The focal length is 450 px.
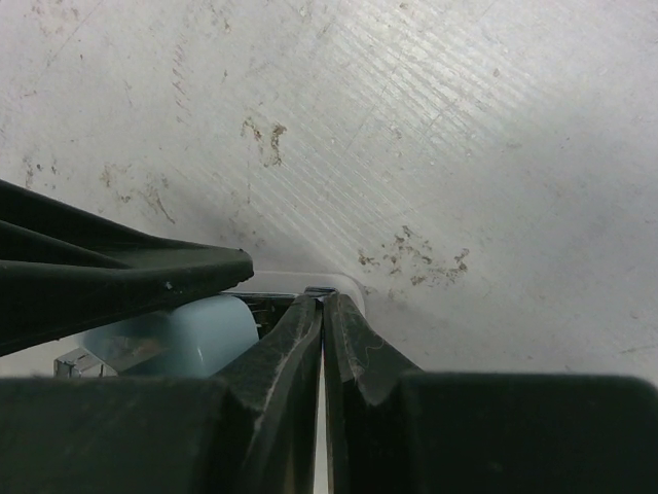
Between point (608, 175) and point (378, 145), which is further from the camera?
point (378, 145)

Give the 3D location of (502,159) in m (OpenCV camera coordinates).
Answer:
(0.055, -0.028, 0.140)

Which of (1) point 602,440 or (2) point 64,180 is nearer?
(1) point 602,440

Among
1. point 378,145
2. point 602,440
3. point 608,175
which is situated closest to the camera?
point 602,440

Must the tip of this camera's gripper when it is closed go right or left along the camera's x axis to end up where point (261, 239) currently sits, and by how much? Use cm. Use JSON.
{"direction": "left", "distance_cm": 2.4}

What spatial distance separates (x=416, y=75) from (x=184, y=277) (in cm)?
9.6

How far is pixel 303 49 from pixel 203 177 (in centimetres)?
6.3

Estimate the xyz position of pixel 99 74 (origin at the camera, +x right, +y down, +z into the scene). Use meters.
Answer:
(-0.097, -0.073, 0.188)

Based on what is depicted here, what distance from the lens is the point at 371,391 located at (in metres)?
0.067

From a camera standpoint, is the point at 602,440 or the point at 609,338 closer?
the point at 602,440

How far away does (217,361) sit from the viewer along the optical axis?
11.2 cm

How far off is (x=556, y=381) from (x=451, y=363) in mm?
132

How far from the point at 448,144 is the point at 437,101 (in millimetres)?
14

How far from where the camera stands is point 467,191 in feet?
0.479

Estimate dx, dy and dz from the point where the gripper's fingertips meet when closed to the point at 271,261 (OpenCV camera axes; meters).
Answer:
(-0.020, -0.012, 0.027)

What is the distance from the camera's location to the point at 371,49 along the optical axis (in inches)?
5.82

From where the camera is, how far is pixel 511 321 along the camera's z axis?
149 millimetres

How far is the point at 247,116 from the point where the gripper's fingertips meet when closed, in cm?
7.5

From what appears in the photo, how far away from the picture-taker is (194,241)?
0.187 metres

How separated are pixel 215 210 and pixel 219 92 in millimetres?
46

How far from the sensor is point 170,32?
17.2 centimetres

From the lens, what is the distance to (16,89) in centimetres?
20.5

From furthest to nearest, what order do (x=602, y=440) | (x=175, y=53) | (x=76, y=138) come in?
(x=76, y=138), (x=175, y=53), (x=602, y=440)

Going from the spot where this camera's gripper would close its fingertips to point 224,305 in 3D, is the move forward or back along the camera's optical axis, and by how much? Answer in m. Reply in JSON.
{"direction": "back", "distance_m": 0.028}

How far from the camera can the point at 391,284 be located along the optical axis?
161 millimetres

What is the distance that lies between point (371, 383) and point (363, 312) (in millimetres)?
94

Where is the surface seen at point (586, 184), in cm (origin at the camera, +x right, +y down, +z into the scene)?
(7.8, -1.9, 13.4)
